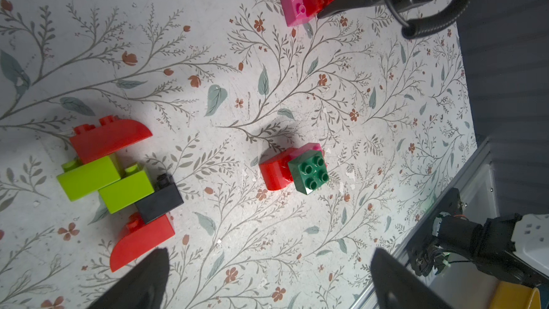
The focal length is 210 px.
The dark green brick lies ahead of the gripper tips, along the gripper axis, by 10.9cm.
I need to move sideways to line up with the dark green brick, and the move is 4.1cm to the right.
